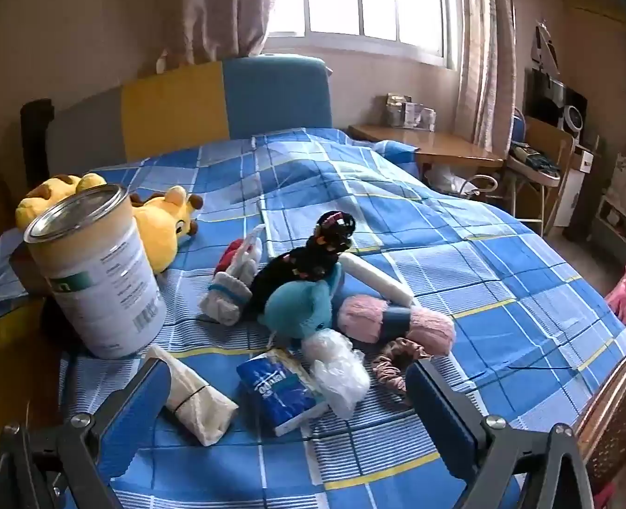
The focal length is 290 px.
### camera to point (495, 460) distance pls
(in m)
~0.046 m

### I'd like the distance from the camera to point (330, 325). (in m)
~0.290 m

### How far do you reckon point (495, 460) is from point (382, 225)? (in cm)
~46.8 cm

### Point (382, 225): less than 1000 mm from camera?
yes

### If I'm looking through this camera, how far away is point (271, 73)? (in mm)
~856 mm

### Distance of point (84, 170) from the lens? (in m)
~0.763 m

